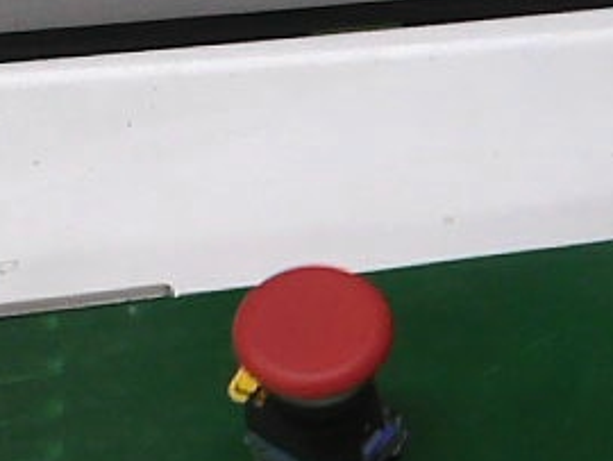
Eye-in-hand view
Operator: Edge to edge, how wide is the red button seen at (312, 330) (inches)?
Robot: About 1.5 inches
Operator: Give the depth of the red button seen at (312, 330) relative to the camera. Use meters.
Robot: About 0.270 meters
